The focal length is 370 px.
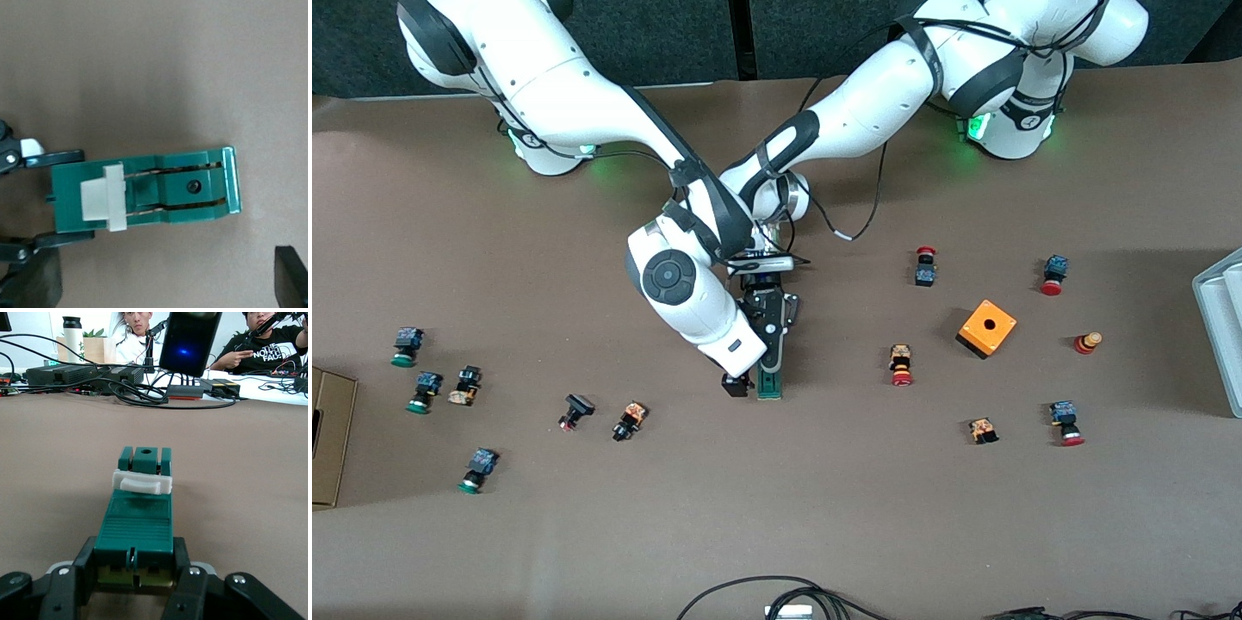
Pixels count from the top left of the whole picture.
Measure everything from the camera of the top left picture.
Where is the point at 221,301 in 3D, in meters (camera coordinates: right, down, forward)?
(0.048, 0.103, 0.261)

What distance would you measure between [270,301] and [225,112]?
0.446 ft

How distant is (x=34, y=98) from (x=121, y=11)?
0.089 meters

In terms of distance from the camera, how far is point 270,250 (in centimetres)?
25.7

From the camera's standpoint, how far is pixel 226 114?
25.9 cm

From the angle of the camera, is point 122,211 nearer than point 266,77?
Yes

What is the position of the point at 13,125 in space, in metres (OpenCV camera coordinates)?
(-0.099, -0.021, 0.272)

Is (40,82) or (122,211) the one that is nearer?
(122,211)

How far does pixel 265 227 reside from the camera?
0.258 meters

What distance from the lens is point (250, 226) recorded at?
0.259 meters

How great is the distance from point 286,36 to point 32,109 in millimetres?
190

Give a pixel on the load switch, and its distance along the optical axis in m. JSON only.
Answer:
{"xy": [170, 192], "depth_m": 0.218}

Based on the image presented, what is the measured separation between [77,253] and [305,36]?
225 millimetres

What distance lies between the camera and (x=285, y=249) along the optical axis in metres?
0.143

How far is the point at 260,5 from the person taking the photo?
255 millimetres

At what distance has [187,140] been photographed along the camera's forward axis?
26.1 cm

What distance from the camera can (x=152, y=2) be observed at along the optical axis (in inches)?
10.33
